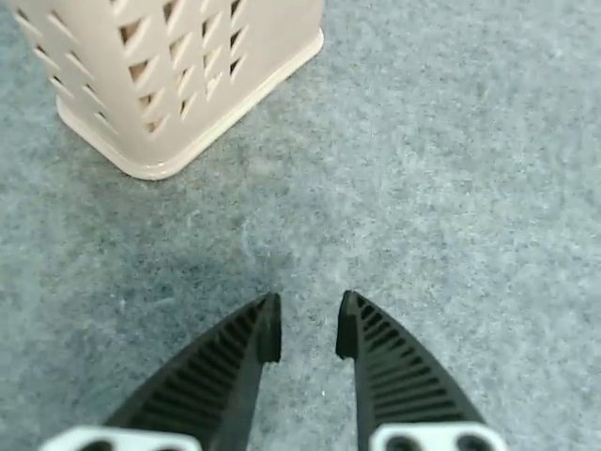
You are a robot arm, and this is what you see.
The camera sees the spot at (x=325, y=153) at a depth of 21.1 cm.
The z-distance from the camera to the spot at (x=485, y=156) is 22.3 cm.
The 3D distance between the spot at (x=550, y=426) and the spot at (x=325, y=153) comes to 15.0 cm.
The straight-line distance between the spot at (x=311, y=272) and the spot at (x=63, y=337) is 9.8 cm.
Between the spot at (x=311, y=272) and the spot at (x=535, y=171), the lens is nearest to the spot at (x=311, y=272).
